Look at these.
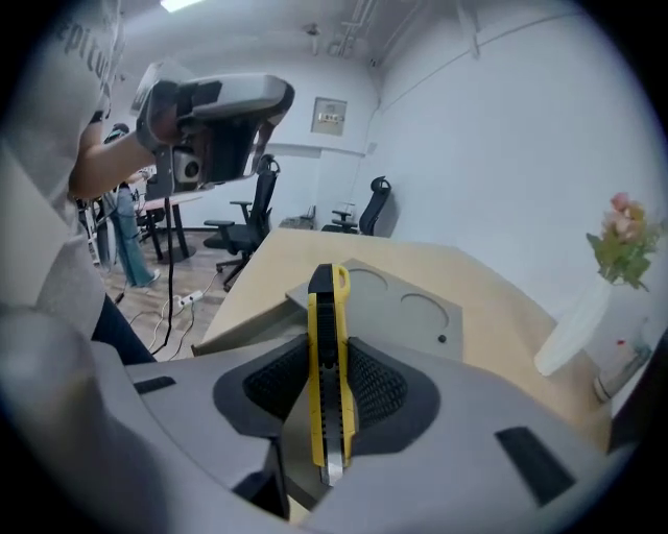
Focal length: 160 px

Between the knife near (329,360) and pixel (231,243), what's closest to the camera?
the knife near (329,360)
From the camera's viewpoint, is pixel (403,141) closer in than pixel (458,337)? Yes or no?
no
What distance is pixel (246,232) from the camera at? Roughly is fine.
1.4 metres
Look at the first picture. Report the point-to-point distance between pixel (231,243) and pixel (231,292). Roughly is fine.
1.1 metres
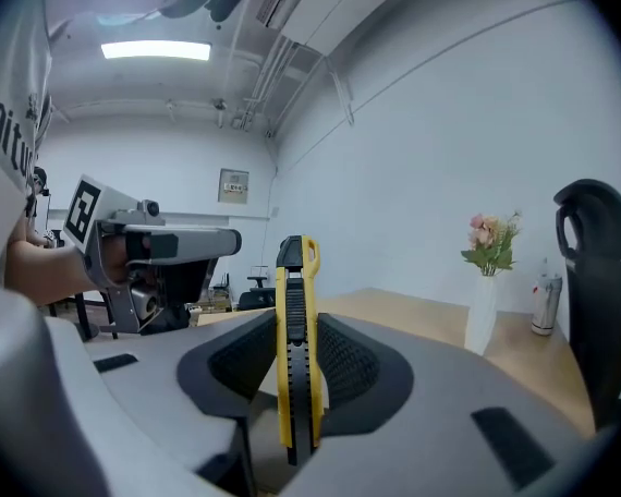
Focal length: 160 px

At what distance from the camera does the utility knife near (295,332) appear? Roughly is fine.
0.1 metres
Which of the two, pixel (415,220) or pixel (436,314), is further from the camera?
pixel (415,220)
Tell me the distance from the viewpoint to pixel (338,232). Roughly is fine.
1.4 metres
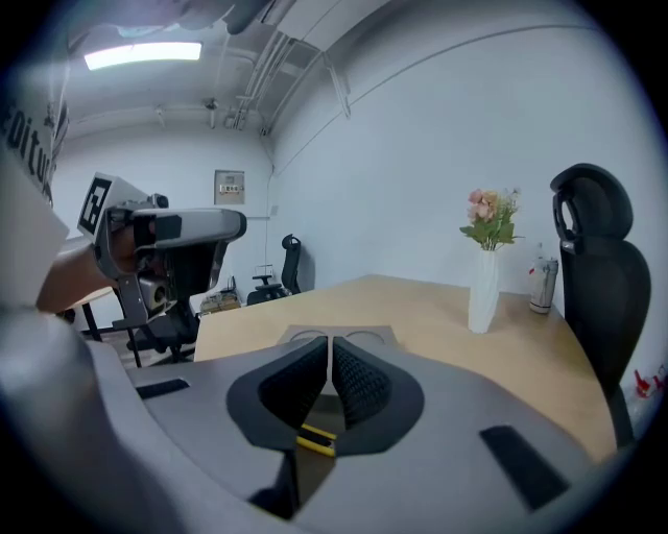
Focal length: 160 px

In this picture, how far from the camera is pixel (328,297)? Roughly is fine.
0.7 metres
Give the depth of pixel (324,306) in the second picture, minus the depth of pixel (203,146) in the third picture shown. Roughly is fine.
-0.9 metres
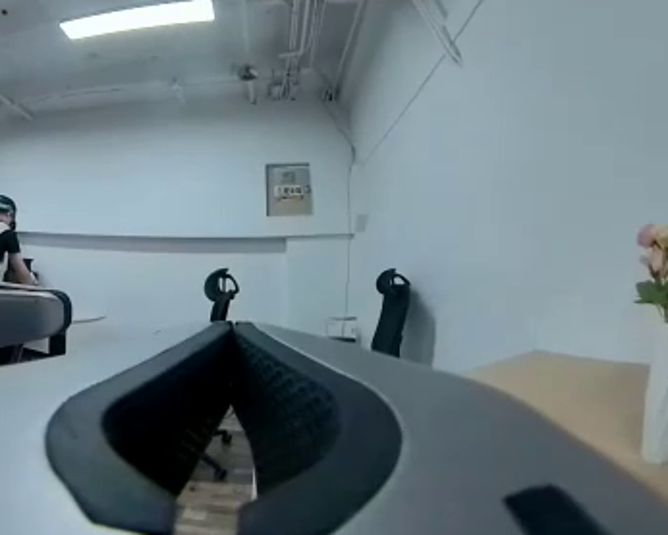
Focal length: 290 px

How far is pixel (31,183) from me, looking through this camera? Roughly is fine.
2.1 metres
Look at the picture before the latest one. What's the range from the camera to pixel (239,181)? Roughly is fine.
2.2 metres
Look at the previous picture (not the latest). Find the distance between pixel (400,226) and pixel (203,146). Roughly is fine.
3.0 metres
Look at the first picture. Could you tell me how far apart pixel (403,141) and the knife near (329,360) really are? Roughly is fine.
2.0 metres
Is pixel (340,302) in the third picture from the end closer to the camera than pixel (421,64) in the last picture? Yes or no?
yes
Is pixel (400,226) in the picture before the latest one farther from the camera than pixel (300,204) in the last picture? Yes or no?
no
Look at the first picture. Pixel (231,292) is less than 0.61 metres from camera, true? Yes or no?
yes
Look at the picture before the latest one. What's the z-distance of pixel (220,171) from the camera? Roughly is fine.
1.9 metres
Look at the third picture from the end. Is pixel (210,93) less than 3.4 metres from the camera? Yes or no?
yes
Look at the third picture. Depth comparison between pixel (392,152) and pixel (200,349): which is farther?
pixel (392,152)
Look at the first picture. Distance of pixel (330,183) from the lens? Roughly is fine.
2.4 metres
